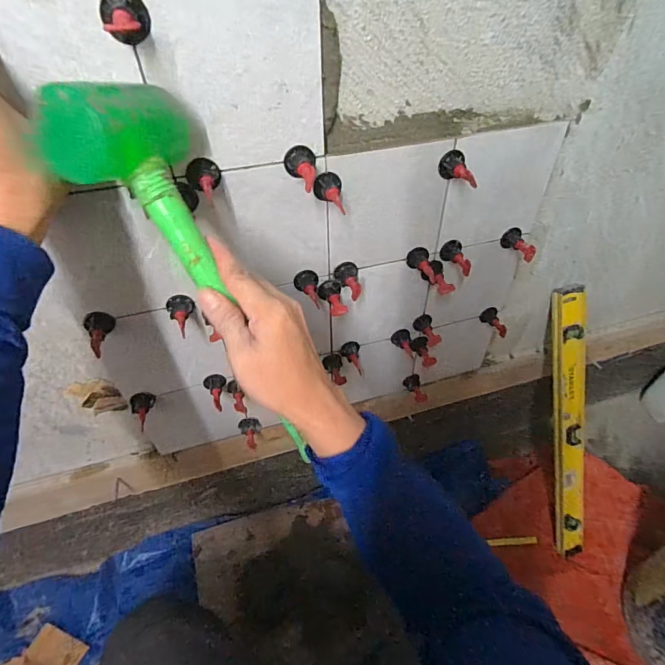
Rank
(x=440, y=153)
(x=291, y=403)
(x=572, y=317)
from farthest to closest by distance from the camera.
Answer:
(x=572, y=317) → (x=440, y=153) → (x=291, y=403)

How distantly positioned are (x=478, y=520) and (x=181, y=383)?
0.775 metres

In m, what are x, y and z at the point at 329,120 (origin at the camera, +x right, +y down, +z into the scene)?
(-0.003, -0.209, 0.400)

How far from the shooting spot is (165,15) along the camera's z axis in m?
0.304

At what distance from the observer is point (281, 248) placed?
475 mm

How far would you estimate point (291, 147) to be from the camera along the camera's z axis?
40.2 cm

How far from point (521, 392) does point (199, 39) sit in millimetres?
949

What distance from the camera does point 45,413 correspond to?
0.562 metres

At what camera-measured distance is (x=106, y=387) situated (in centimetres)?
55.7

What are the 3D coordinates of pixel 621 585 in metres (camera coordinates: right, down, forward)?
(0.615, 0.538, 0.863)

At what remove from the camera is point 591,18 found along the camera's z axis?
42.3 cm

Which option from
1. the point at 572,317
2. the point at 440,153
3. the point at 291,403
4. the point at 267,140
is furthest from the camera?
the point at 572,317

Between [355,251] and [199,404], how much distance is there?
33.1cm

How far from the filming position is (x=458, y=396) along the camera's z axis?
835 mm

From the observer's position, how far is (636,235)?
673mm

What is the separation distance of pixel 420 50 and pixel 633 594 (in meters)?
1.034

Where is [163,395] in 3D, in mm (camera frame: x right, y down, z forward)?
(-244, 91, 584)

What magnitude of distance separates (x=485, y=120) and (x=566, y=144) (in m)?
0.140

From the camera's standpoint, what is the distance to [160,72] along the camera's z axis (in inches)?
12.90

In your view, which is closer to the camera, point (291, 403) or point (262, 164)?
point (291, 403)

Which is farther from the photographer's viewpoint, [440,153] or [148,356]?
[148,356]

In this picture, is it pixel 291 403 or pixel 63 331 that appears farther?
pixel 63 331

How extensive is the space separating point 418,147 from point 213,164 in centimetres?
21.6
